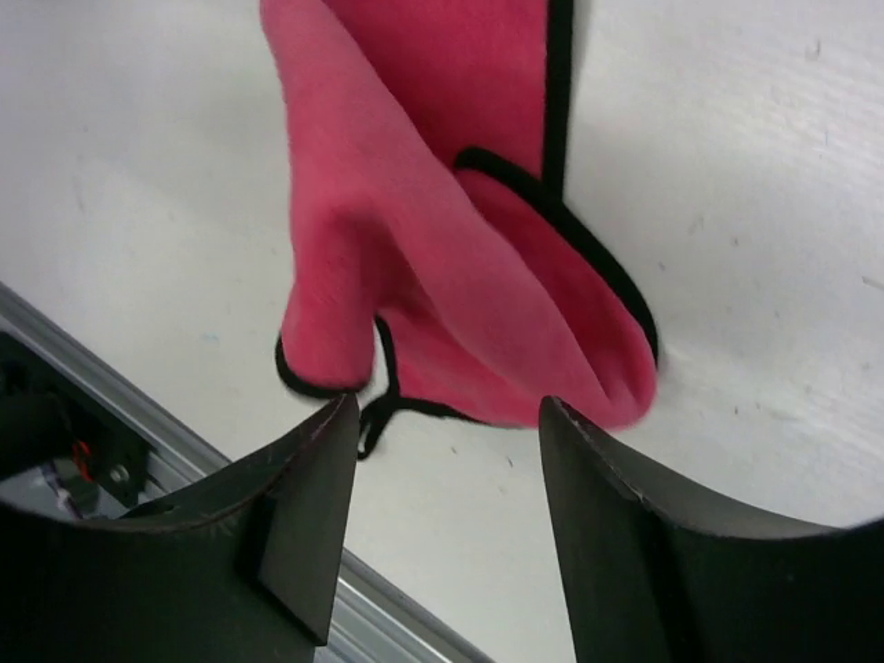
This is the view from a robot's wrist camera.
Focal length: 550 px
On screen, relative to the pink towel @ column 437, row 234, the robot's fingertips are lower.
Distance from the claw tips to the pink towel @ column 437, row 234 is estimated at 2.4 inches.
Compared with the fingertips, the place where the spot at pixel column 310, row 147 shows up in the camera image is higher.
